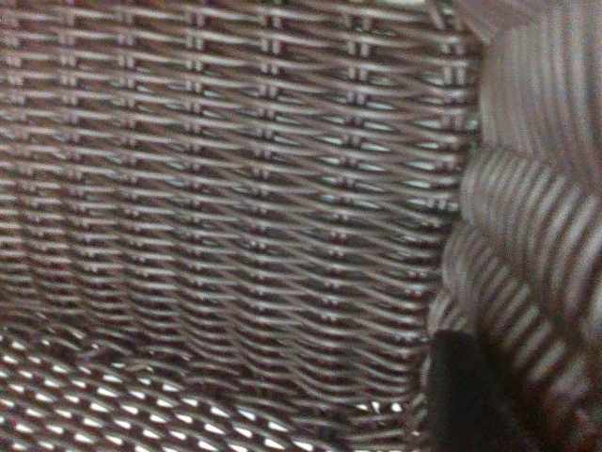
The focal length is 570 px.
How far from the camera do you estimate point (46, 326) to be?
0.23 metres

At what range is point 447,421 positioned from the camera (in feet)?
0.30

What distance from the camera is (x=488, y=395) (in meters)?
0.10

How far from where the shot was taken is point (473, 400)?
9.6 cm

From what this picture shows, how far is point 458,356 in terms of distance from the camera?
4.35 inches

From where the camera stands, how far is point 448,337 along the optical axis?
0.392 feet

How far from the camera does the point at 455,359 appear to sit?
0.11 meters

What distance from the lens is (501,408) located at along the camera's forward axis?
94 mm
